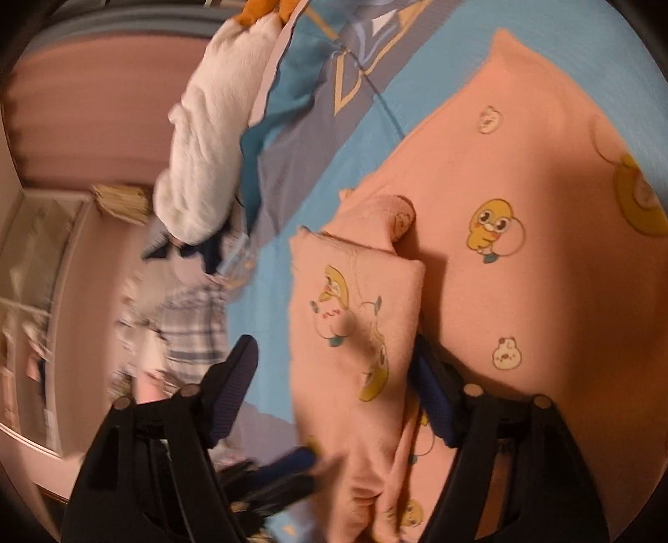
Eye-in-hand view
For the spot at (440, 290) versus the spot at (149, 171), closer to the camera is the spot at (440, 290).
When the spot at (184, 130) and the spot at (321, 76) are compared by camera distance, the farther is the spot at (184, 130).
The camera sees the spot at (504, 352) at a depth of 7.7 centimeters.
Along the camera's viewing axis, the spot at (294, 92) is 29.0 centimeters out.
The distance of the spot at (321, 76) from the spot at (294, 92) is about 4.5 centimeters.
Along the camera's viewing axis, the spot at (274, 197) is 36.0 centimeters out.
